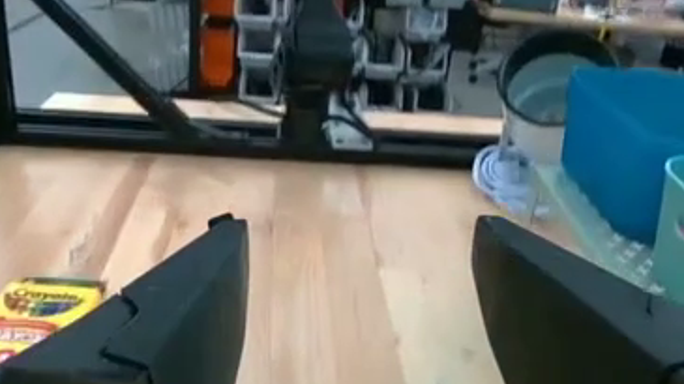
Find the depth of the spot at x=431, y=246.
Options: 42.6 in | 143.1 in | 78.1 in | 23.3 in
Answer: 23.3 in
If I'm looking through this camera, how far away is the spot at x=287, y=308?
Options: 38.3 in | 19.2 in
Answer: 19.2 in
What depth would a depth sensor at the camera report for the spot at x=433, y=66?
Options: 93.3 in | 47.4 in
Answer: 93.3 in
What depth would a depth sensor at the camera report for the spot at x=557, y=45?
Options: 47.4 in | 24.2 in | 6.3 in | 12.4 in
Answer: 24.2 in
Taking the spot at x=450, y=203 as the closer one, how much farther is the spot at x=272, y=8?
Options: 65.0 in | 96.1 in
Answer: 65.0 in
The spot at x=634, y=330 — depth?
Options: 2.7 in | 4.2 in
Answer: 2.7 in
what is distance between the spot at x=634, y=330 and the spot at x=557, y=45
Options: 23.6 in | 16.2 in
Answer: 23.6 in
